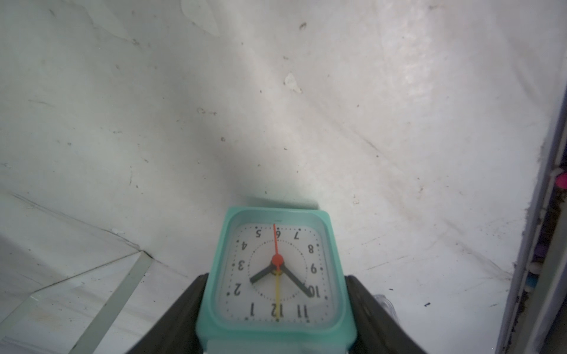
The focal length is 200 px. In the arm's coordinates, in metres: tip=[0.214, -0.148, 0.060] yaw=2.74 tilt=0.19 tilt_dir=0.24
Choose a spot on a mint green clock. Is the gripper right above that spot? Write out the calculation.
Mint green clock: pixel (276, 304)
Going straight down, the gripper lands at: (289, 215)
Gap right in the image ≈ 0.001 m
Gap up in the image ≈ 0.011 m (measured parallel to the ground, though from here the point appears below the landing spot)
Image right, in the arm's axes = (cos(yaw), sin(yaw)) = (cos(2.74), sin(2.74)) = (-0.920, 0.391)
Image up, in the arm's axes = (-sin(yaw), cos(yaw)) = (-0.391, -0.920)
Move = gap right × image right + gap up × image up = 0.001 × (-0.920, 0.391) + 0.011 × (-0.391, -0.920) = (-0.005, -0.010) m
New position = tip + move = (0.214, -0.148) + (-0.005, -0.010) = (0.209, -0.158) m
Distance to move = √((-0.005)² + (-0.010)²) = 0.011 m
Lined up (within 0.02 m)? 0.011 < 0.02, so yes
